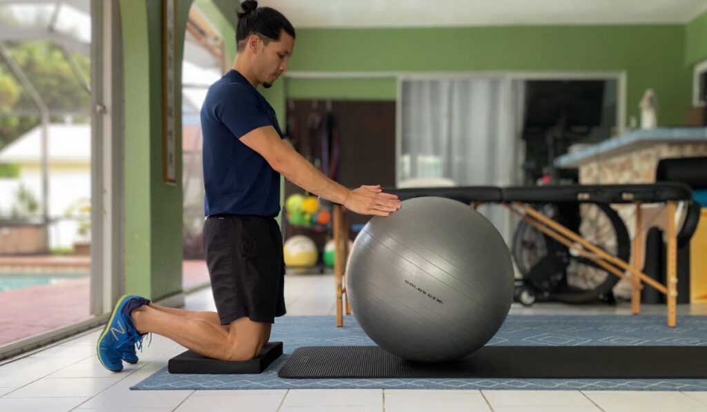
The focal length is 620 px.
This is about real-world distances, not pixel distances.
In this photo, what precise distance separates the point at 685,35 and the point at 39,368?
8.23m

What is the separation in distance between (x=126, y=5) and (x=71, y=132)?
348 inches

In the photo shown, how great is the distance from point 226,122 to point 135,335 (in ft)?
2.94

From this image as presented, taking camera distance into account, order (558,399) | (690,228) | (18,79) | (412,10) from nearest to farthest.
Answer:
(558,399)
(690,228)
(412,10)
(18,79)

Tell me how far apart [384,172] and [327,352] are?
5648mm

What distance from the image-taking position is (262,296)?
2291 mm

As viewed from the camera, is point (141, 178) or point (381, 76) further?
point (381, 76)

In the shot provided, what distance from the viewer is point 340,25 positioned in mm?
8086

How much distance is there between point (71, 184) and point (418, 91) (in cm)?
699

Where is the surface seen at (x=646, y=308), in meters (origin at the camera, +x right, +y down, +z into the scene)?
(2.01, 0.70, 4.24)

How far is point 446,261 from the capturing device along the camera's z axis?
2.10 m

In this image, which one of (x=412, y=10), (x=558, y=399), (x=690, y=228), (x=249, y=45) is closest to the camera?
(x=558, y=399)

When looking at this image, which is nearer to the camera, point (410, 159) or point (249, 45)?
point (249, 45)

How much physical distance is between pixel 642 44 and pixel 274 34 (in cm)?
704

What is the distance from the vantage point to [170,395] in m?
2.04

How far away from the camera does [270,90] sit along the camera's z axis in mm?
7926

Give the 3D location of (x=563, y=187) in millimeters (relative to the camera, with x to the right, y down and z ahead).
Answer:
(1218, -108, 3594)

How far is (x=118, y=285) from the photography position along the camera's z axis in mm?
3826

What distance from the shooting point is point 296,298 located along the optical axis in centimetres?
493

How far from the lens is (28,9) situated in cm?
777

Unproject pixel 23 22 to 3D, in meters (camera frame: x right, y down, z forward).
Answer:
(-4.38, -2.43, 8.20)

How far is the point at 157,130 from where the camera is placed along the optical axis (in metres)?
4.07

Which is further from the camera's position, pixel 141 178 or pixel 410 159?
pixel 410 159
